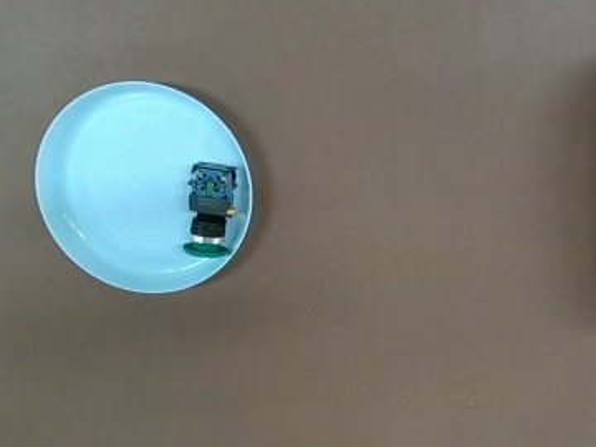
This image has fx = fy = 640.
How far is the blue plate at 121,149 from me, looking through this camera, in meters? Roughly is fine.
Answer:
0.55m
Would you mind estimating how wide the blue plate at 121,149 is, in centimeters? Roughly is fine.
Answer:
19cm
